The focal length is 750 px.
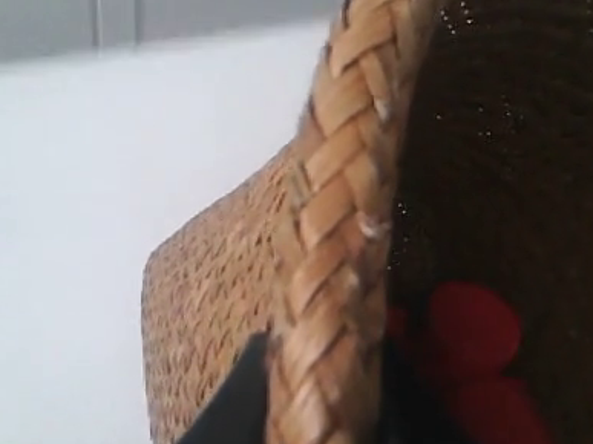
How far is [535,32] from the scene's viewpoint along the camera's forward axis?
181mm

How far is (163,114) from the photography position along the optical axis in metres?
0.67

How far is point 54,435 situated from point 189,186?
0.735 ft

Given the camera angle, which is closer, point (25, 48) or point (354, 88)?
point (354, 88)

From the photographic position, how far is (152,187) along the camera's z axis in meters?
0.61

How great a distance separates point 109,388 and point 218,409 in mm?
426

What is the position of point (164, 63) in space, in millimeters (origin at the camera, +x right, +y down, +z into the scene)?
(-126, -152, 717)

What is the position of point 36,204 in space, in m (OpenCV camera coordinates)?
(-0.200, -0.014, 0.585)

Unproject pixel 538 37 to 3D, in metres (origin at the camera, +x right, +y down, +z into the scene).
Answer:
(0.059, -0.045, 0.182)

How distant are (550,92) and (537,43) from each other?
16 mm

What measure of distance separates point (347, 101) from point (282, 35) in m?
0.71

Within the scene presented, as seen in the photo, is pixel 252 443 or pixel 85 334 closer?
pixel 252 443

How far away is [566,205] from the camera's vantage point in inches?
8.26

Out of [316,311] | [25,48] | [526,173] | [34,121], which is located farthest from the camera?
[25,48]

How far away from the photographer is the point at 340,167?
0.08 meters

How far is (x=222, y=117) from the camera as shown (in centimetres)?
67.8

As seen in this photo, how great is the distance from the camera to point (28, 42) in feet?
3.18

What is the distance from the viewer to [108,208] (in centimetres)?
59.1

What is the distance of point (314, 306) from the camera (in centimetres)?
7.6

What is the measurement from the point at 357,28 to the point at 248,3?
106.9cm

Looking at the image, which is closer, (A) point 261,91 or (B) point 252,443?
(B) point 252,443

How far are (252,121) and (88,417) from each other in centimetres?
30.3

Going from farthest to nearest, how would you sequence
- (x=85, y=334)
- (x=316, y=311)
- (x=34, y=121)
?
(x=34, y=121) > (x=85, y=334) > (x=316, y=311)
